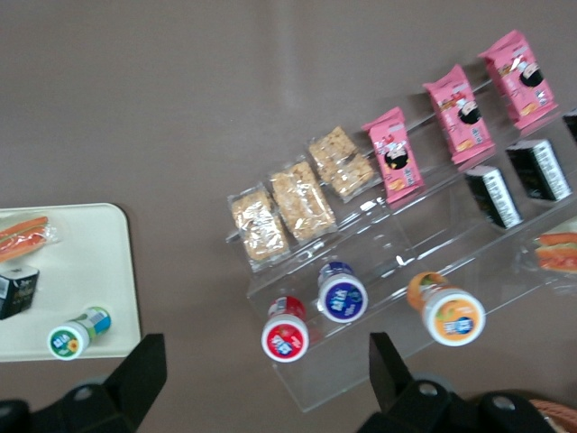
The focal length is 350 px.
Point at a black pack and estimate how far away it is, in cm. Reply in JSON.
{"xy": [16, 290], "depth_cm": 54.7}
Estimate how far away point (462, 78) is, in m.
0.474
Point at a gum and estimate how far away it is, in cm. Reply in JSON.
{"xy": [76, 333], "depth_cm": 51.4}
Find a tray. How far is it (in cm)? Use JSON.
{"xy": [89, 262], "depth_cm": 58.4}
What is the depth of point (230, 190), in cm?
56.2
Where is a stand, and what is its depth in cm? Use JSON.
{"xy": [396, 262], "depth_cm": 55.6}
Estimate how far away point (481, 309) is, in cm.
33.7
